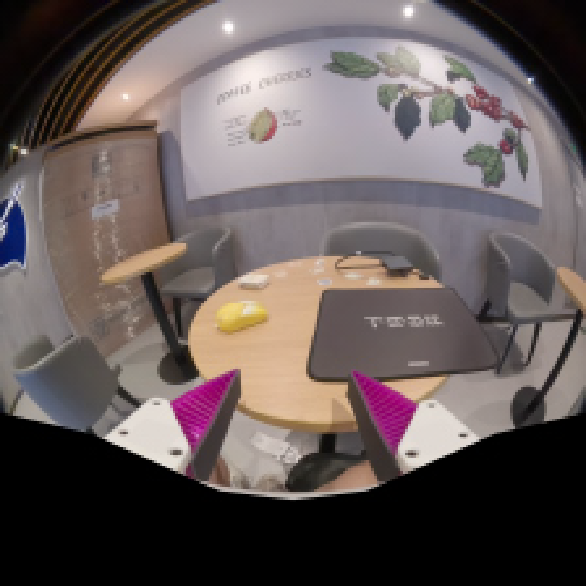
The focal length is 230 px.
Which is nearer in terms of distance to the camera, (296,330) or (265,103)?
(296,330)

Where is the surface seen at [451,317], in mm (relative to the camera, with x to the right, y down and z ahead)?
(281, 46, 336)

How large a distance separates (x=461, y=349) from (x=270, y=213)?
5.108ft

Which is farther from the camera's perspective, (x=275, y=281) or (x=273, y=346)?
(x=275, y=281)

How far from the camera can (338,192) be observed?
1384mm

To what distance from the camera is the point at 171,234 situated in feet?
6.669

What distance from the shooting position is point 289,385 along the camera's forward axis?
0.269 meters

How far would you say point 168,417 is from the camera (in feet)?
0.256

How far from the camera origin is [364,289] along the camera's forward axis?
47.6 centimetres

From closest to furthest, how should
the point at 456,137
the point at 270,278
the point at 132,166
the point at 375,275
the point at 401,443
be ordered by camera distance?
the point at 401,443 → the point at 375,275 → the point at 270,278 → the point at 456,137 → the point at 132,166

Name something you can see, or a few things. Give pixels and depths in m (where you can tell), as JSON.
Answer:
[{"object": "wall panel", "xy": [341, 119], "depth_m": 1.095}, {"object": "round wooden table", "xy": [262, 354], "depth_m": 0.330}, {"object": "smaller round table", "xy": [145, 257]}]

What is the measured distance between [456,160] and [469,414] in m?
1.520

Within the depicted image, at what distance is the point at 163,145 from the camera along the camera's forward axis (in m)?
1.546

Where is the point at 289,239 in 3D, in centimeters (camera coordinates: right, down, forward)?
(-3.2, -38.9, 165.9)

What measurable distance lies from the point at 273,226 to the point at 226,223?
426mm

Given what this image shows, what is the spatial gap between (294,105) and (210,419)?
1646 millimetres

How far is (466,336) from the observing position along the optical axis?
286 millimetres

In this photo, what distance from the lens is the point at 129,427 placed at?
6.2cm
